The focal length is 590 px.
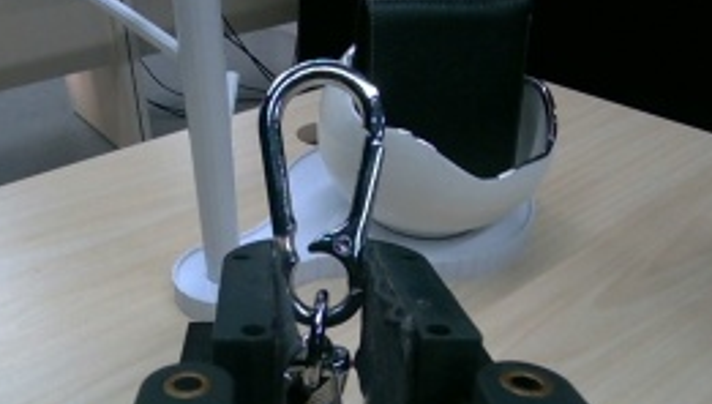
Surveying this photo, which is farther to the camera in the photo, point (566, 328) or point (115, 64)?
point (115, 64)

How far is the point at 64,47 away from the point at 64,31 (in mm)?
36

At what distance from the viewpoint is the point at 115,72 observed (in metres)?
1.468

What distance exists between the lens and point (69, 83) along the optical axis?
175.6 cm

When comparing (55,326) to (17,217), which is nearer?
(55,326)

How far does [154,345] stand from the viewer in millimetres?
281

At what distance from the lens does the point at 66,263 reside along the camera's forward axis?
32.8 centimetres

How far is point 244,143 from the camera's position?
1.567 feet

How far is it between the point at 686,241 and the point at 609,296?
0.306 feet

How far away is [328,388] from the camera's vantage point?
9.4 cm

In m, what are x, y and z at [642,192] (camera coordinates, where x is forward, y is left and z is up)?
(0.465, -0.206, 0.005)

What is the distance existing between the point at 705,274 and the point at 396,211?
195 millimetres

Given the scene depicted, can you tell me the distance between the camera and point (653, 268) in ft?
1.257

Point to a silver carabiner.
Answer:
[323,167]

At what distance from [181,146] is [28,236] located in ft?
0.487

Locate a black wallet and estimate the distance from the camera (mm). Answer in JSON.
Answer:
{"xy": [451, 72], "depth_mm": 339}

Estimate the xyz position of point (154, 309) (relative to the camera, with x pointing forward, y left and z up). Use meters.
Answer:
(0.303, 0.108, -0.057)

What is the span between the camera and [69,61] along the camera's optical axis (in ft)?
4.387
